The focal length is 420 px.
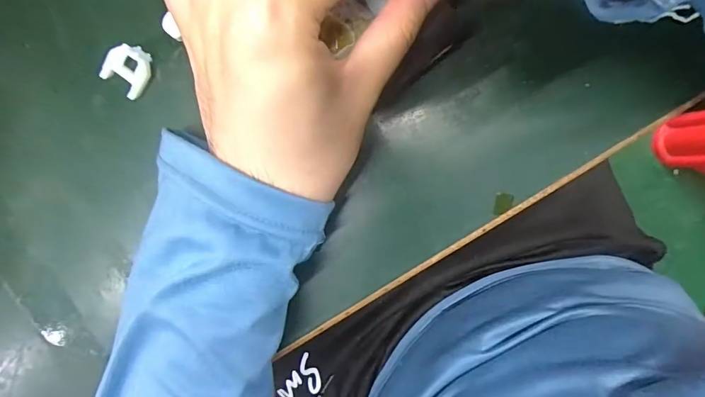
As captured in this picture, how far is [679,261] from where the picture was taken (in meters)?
1.042

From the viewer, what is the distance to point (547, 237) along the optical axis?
38.4 centimetres

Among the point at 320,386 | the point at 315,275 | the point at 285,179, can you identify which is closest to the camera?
the point at 285,179

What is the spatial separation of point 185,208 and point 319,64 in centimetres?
8.4

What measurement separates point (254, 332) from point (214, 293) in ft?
0.090

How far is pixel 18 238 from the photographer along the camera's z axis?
0.295m

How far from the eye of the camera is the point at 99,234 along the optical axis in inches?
16.96

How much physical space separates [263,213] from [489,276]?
11.63 inches

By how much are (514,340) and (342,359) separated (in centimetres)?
17.6

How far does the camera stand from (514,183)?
0.354 meters

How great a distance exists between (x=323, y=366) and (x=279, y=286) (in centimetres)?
27.7

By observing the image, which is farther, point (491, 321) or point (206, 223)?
point (491, 321)

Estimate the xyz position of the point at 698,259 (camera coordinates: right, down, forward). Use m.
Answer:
(0.859, 0.152, 1.031)

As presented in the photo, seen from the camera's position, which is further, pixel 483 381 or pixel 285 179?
pixel 483 381

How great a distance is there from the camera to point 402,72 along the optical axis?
20.9 centimetres

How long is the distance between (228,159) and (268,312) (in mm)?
68

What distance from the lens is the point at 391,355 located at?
0.394 metres

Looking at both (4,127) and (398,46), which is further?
(4,127)

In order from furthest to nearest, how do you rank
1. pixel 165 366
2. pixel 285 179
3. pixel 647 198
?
pixel 647 198
pixel 165 366
pixel 285 179

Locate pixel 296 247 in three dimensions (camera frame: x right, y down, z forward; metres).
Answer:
(-0.023, 0.020, 0.169)

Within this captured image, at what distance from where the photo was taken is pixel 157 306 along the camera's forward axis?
176mm

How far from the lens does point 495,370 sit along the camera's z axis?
29.9cm

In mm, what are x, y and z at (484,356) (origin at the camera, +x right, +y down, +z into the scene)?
(99, 118, 311)
